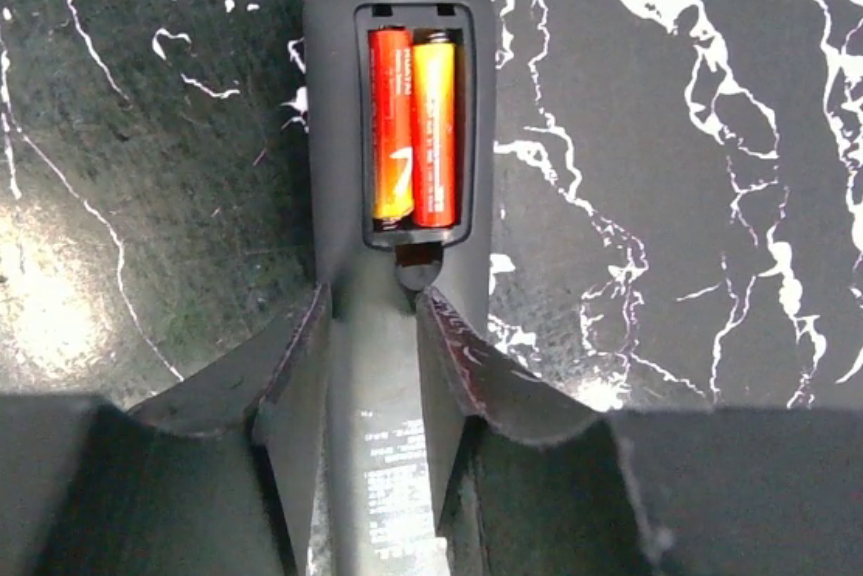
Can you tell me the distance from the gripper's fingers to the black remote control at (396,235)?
1.7 cm
